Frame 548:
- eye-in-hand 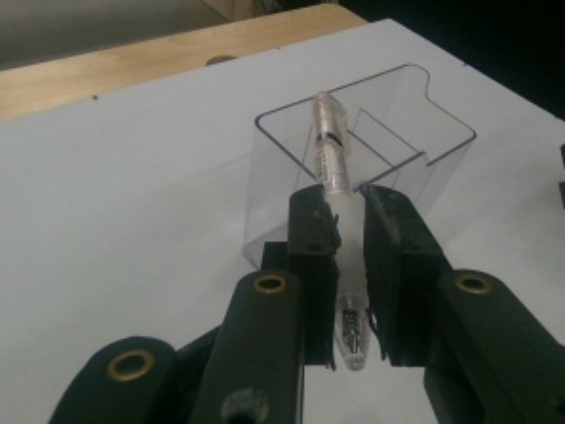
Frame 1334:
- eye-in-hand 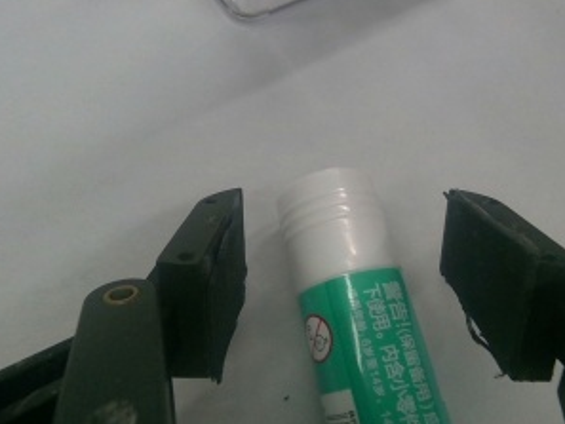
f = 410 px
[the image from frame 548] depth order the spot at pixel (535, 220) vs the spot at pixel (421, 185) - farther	the spot at pixel (535, 220)
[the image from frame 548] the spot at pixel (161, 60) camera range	43.8cm
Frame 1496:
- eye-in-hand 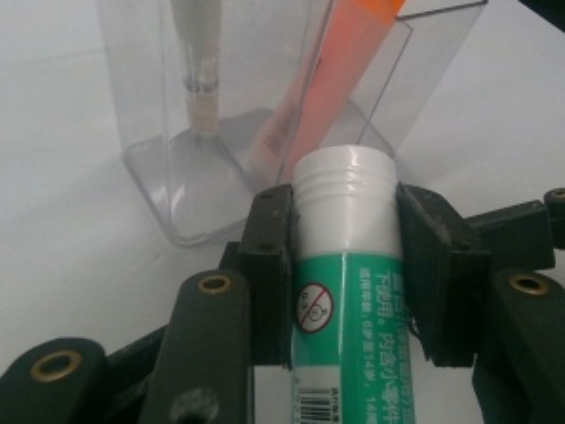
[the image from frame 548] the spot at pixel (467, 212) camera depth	32.2cm
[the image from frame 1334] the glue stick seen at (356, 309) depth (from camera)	8.5cm
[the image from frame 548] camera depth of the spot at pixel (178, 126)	34.1cm
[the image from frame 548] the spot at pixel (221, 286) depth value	24.9cm
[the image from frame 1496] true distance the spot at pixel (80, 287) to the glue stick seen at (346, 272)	10.8cm
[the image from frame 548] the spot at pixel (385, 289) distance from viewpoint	8.4cm
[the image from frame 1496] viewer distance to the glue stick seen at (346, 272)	8.2cm
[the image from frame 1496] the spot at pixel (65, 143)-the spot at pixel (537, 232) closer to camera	the spot at pixel (537, 232)
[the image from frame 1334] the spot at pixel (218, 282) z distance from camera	7.2cm
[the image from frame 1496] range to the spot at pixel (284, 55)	11.1cm
